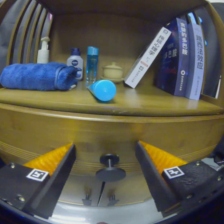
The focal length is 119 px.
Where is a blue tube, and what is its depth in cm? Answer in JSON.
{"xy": [102, 90], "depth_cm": 16.2}
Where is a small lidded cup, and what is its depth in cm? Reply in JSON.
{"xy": [112, 71], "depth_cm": 38.7}
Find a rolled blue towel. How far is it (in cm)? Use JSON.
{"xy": [37, 76], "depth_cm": 19.8}
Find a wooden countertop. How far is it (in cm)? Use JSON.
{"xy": [146, 104], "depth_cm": 17.9}
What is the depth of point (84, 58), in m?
0.471
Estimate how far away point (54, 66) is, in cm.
22.0
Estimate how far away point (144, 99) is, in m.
0.208
